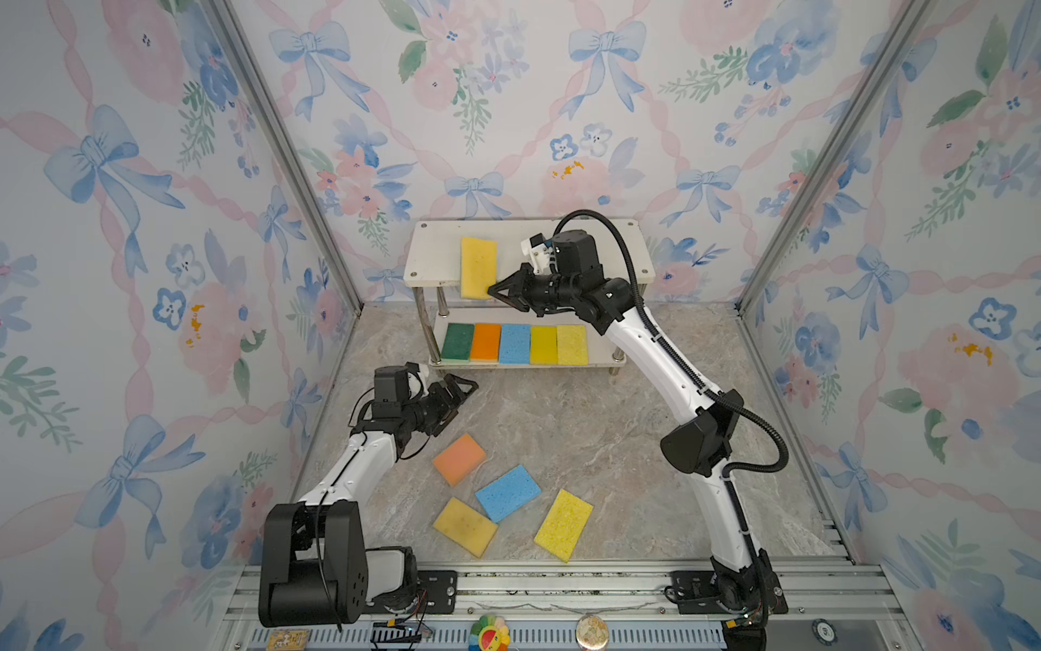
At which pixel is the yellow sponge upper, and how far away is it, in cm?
(543, 340), 104.0 cm
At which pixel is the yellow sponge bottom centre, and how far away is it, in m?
(561, 531), 0.814 m
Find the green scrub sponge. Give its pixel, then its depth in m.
(459, 337), 1.041 m
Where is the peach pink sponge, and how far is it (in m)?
(458, 460), 0.909 m
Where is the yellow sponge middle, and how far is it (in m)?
(571, 338), 1.047 m
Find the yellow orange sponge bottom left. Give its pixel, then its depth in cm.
(468, 528), 81.3 cm
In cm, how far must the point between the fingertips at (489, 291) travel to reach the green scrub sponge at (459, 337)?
29.1
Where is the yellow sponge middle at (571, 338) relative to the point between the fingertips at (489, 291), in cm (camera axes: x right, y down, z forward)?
18.7, 8.7, 26.5
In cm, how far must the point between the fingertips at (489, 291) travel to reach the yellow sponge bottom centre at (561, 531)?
50.1
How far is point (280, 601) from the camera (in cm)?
41.4
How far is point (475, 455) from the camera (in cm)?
91.5
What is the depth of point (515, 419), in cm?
99.1
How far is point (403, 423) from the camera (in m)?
0.67
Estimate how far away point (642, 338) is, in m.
0.59
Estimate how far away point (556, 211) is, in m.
1.03
